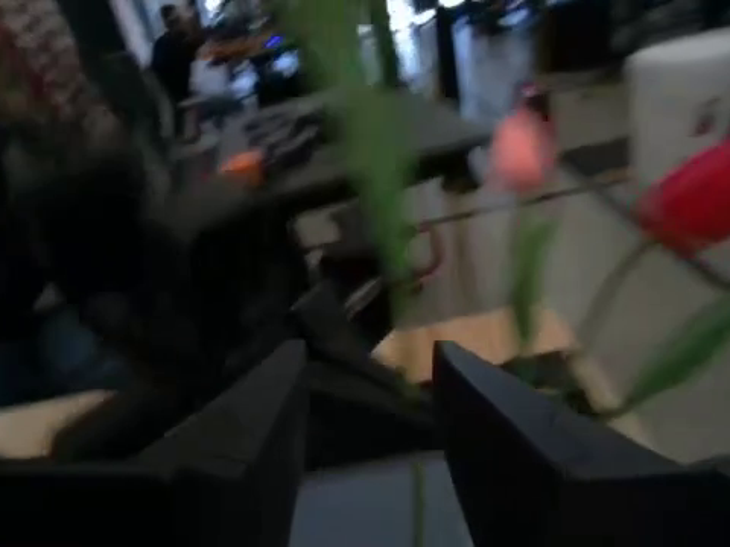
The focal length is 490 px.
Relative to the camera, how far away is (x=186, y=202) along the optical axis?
0.644 ft

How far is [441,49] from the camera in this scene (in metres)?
2.966

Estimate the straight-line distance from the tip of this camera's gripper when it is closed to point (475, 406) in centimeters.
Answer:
3.1

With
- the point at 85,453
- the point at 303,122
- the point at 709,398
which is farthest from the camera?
the point at 709,398

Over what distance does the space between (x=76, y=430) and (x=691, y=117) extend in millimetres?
2616

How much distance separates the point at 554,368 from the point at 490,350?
0.072 meters

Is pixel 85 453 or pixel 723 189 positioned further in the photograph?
pixel 723 189

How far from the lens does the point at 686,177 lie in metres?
0.198

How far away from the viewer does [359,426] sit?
0.182 m

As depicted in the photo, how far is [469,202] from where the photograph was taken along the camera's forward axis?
8.617ft

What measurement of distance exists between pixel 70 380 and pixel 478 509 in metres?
0.784

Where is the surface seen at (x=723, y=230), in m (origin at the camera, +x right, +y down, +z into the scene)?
(0.133, -0.016, 0.194)

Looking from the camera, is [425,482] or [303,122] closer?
[425,482]

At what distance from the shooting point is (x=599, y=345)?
5.389 ft

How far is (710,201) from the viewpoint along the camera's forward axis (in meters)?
0.192

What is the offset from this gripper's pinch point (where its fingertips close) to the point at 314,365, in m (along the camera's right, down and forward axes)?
(-0.023, 0.018, 0.089)

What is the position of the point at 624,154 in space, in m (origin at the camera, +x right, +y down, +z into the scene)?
(1.377, -0.638, 2.741)

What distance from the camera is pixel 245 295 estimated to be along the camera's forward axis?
222mm

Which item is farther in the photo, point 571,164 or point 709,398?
point 571,164

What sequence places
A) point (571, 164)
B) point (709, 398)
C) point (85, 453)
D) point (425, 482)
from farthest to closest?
point (571, 164)
point (709, 398)
point (425, 482)
point (85, 453)

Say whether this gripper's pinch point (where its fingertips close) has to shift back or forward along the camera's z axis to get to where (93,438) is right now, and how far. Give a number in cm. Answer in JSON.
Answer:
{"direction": "forward", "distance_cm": 5.1}

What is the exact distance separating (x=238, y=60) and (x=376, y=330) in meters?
3.435

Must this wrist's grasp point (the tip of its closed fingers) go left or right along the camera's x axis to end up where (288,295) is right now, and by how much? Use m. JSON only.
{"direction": "left", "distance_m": 0.040}

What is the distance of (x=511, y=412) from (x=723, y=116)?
2.696 m

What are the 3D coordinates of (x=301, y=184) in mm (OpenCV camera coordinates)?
(-95, -132, 731)

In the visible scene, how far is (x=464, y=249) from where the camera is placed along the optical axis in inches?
88.13
